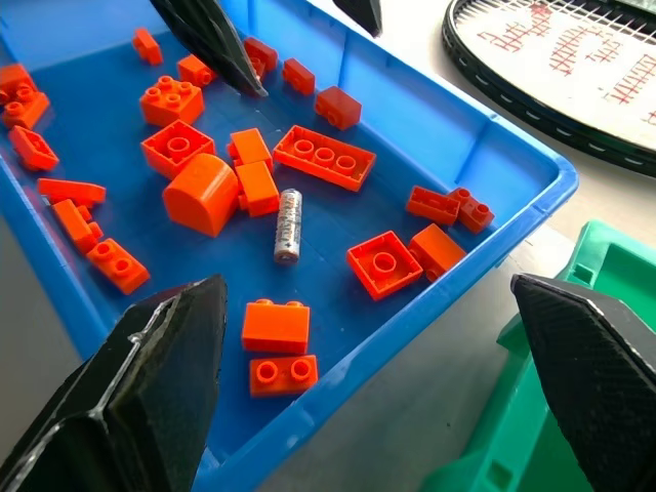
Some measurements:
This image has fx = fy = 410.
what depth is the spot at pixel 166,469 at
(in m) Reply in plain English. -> In this image, the depth of the spot at pixel 166,469 is roughly 0.06 meters.
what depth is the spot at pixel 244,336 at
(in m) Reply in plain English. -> In this image, the depth of the spot at pixel 244,336 is roughly 0.18 meters.
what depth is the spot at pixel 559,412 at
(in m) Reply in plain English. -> In this image, the depth of the spot at pixel 559,412 is roughly 0.08 meters.
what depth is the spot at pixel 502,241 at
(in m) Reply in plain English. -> In this image, the depth of the spot at pixel 502,241 is roughly 0.18 meters.
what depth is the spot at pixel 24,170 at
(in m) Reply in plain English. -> In this image, the depth of the spot at pixel 24,170 is roughly 0.24 meters.
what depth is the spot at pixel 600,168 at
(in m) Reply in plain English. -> In this image, the depth of the spot at pixel 600,168 is roughly 0.29 meters.
